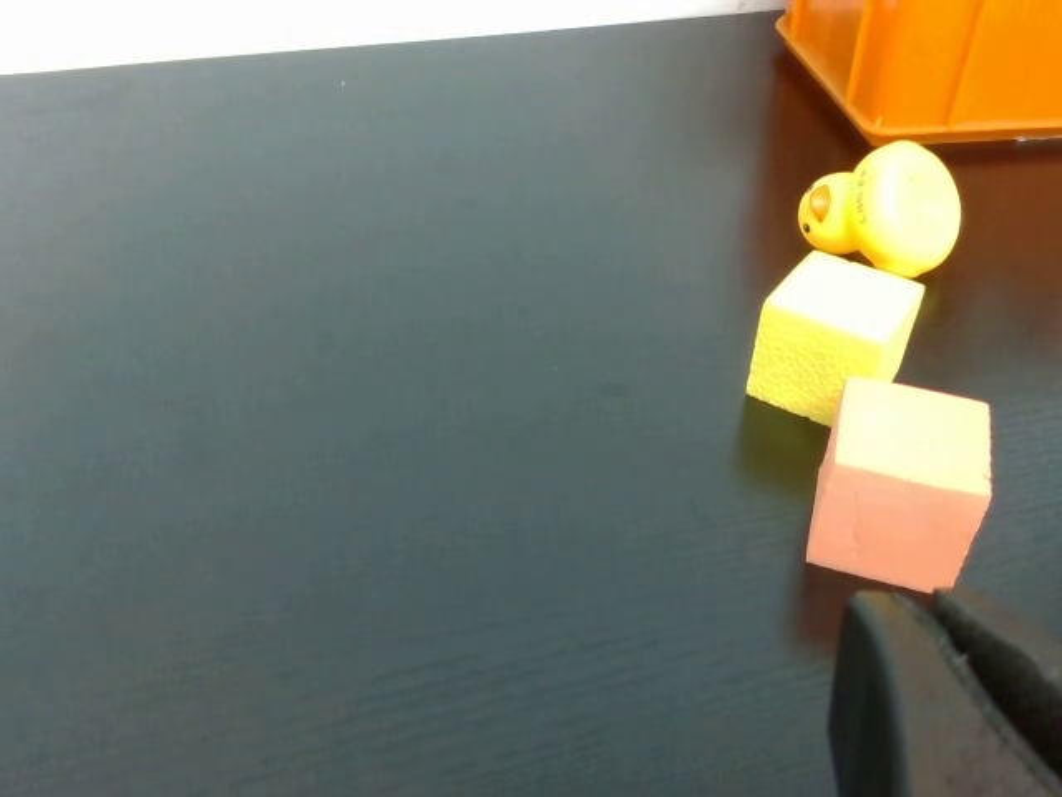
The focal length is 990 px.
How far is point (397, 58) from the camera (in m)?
0.494
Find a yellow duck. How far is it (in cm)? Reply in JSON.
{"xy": [893, 208], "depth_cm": 31.9}
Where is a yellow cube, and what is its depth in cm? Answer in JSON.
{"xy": [838, 316], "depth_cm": 26.9}
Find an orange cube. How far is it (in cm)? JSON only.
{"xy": [905, 474], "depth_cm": 22.4}
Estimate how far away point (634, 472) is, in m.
0.271
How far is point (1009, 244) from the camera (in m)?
0.355
